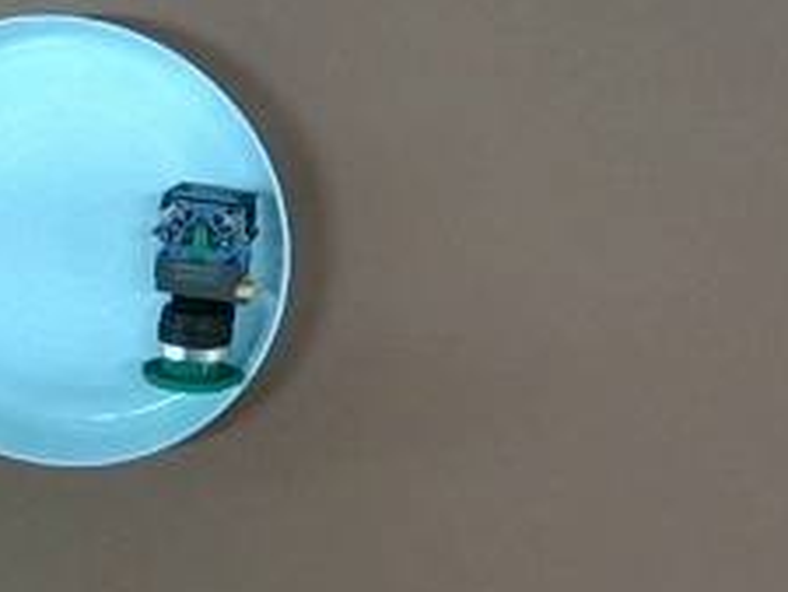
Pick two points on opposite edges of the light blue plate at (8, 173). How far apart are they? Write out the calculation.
Physical size ≈ 18.4 cm
Opposite edges: (61, 15), (61, 464)
Size in the image = 464 - 15 = 449 px
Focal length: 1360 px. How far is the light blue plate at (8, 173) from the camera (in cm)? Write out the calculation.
Depth = focal length · physical size / size in the image = 1360 · 18.4 / 449 = 55.7 cm
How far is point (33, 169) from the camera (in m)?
0.552
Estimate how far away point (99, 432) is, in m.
0.560
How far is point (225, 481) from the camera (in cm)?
57.0
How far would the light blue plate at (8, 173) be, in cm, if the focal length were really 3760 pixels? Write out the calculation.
Depth = focal length · physical size / size in the image = 3760 · 18.4 / 449 = 154.1 cm
